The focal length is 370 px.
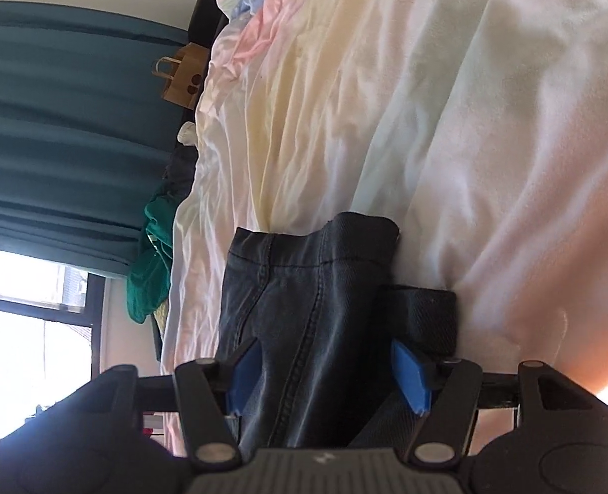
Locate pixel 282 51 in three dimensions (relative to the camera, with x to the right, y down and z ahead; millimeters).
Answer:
(-30, -245, 424)

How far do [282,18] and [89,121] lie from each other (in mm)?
1521

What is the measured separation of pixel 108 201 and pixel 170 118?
505 millimetres

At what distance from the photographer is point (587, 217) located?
8.9 centimetres

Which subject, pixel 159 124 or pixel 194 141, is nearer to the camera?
pixel 194 141

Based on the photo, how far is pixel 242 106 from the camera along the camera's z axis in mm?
532

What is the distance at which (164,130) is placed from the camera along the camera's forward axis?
5.590 ft

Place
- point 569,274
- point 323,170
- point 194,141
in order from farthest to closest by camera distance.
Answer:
point 194,141
point 323,170
point 569,274

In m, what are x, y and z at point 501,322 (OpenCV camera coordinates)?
(0.067, 0.026, 0.114)

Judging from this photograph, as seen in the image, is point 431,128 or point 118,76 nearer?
point 431,128

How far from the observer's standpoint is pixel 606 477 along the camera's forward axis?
3.6 centimetres

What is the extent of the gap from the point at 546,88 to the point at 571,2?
4.3 centimetres

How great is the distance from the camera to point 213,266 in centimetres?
52.4

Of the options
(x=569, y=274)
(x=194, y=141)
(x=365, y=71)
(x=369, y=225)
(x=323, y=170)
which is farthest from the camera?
(x=194, y=141)

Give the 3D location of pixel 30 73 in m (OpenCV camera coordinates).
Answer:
(-1.413, -0.892, 1.384)

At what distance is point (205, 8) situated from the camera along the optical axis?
4.477 ft

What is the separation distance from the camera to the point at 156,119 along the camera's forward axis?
5.535ft

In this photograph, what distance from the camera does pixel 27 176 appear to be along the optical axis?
1408mm

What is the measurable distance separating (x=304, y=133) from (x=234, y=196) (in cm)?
17.5

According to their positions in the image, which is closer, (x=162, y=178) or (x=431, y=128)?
(x=431, y=128)

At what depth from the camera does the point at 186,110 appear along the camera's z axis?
1.69 meters

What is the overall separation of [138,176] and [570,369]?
1.83m

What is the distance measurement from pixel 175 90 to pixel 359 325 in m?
1.65
